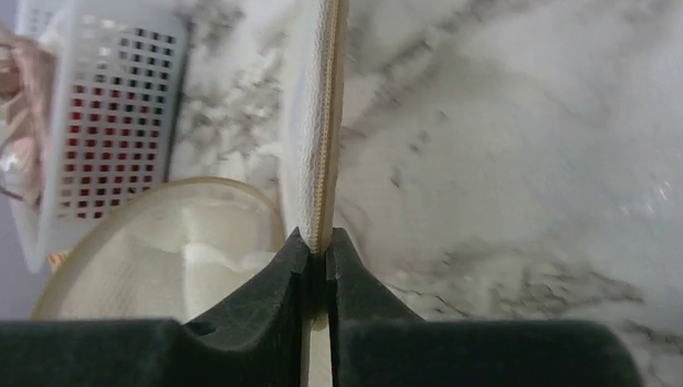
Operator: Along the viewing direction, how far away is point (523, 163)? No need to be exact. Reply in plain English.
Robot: The z-distance from the camera to point (523, 163) is 18 centimeters.
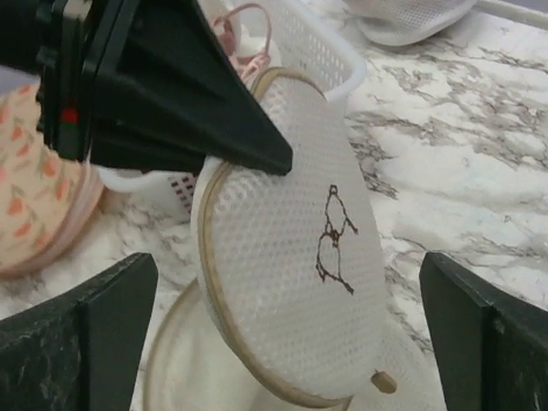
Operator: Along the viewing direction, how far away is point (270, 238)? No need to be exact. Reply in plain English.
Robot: The z-distance from the camera to point (270, 238) is 21 centimeters.
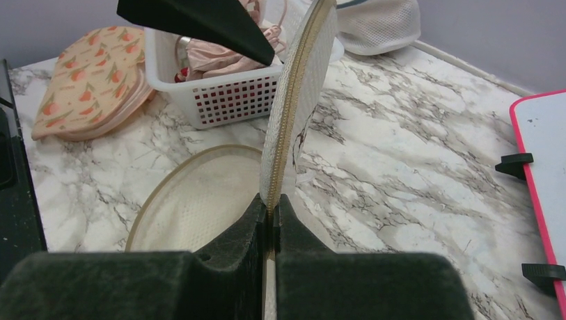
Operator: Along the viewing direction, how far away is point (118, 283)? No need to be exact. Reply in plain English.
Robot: The z-distance from the camera to point (118, 283) is 3 centimeters.
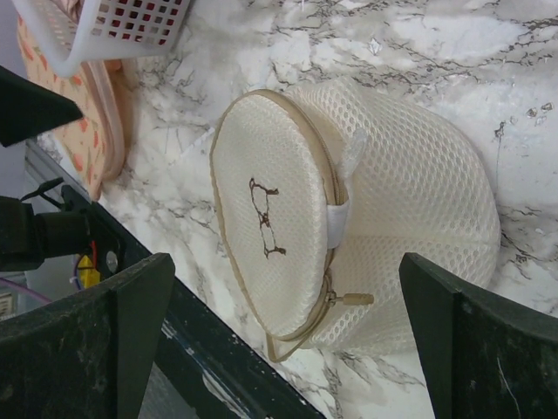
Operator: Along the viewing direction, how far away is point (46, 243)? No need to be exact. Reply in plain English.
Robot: The z-distance from the camera to point (46, 243) is 51 centimeters.
